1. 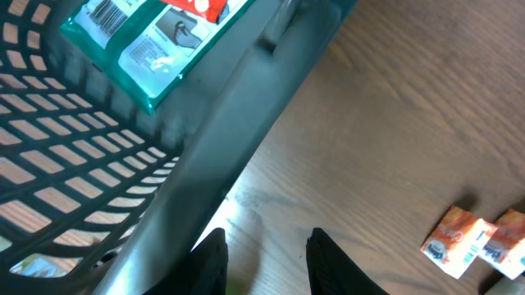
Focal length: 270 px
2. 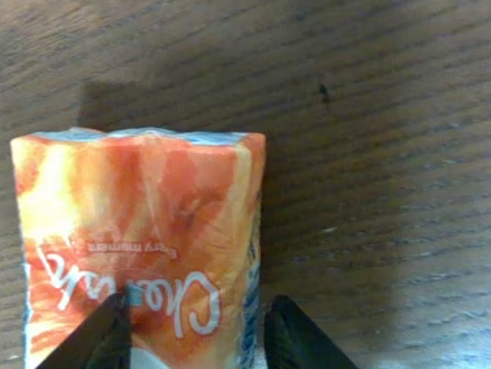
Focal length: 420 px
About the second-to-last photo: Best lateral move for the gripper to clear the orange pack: left.
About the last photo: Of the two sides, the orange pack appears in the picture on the left.
